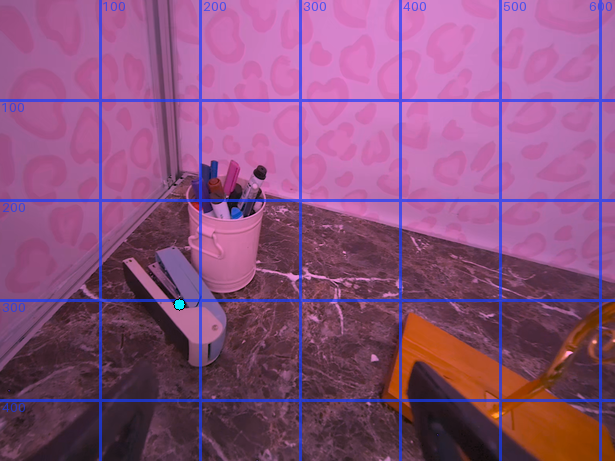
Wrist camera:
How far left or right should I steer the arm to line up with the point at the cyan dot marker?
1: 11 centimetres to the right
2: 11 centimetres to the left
2: 11 centimetres to the left
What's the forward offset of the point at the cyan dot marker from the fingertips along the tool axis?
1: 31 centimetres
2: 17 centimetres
2: 17 centimetres
